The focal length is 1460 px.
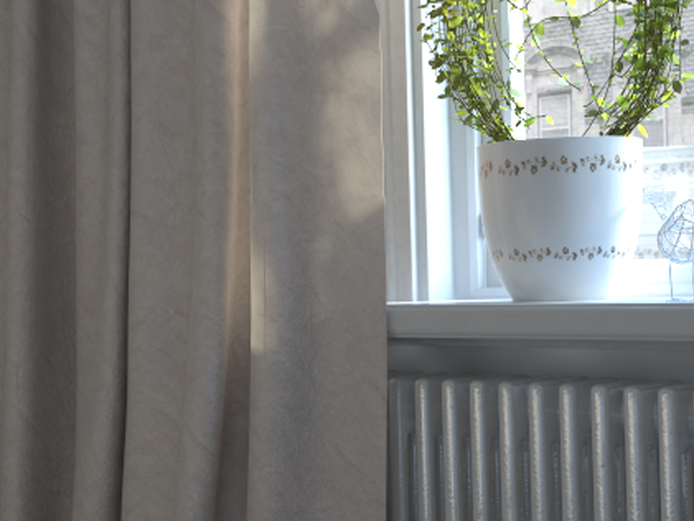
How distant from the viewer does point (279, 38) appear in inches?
77.8

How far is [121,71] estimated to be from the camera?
7.04ft

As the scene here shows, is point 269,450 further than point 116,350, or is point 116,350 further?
point 116,350

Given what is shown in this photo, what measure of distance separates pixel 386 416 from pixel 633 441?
328mm

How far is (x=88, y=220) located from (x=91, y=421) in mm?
305

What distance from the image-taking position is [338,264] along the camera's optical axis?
1.98 metres

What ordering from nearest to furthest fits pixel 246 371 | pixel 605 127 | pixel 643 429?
pixel 643 429
pixel 605 127
pixel 246 371

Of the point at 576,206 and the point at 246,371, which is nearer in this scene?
the point at 576,206

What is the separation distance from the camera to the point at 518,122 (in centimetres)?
206

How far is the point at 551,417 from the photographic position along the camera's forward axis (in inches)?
74.0

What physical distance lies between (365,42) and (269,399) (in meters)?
0.49

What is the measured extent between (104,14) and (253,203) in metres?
0.44

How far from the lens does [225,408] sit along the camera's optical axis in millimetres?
2044

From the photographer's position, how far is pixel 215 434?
200cm

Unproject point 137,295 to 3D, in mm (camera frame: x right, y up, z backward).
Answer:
(-304, -52, -2109)

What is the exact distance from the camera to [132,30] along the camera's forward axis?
83.8 inches

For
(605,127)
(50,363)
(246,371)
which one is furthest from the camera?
(50,363)

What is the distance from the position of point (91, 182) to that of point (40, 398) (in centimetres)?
35

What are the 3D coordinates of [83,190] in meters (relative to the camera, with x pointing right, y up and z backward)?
(-0.40, 0.11, -2.20)

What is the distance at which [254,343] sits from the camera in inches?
78.3

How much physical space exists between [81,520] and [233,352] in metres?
0.35

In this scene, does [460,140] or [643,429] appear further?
[460,140]

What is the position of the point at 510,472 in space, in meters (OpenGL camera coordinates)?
(0.21, -0.27, -1.89)
